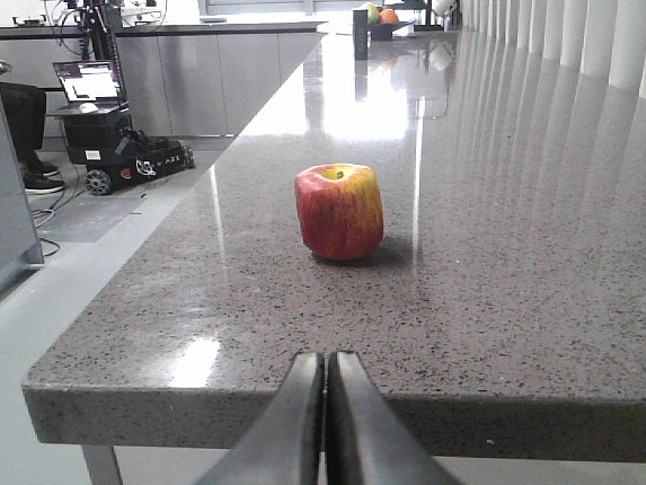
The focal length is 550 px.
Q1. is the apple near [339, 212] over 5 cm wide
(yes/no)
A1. Yes.

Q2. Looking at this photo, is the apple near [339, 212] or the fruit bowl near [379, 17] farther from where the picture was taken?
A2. The fruit bowl.

